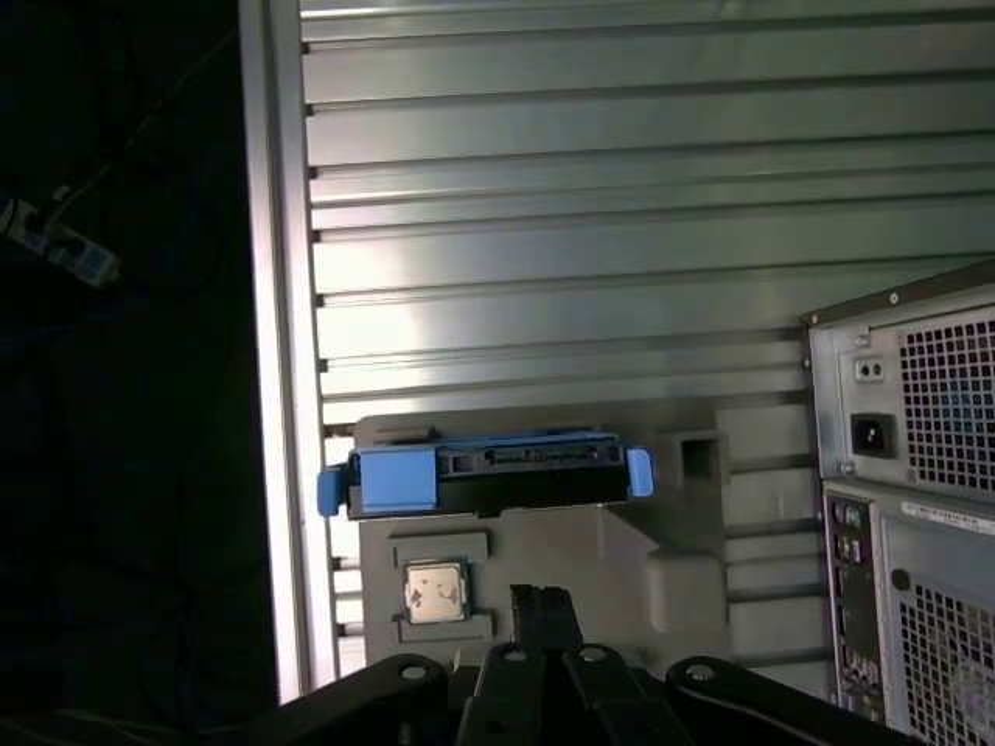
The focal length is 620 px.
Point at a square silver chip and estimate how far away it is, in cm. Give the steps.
Pixel: (432, 586)
Edges: (404, 594), (465, 590)
Span in the image = √((465 - 404)² + (594 - 590)²) = 61 px
True span ≈ 3.4 cm
Distance = focal length × true span / span in the image = 620 × 3.4 / 61 = 34.6 cm
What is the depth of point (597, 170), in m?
0.383
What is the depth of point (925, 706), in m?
0.293
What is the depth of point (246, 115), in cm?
37.6
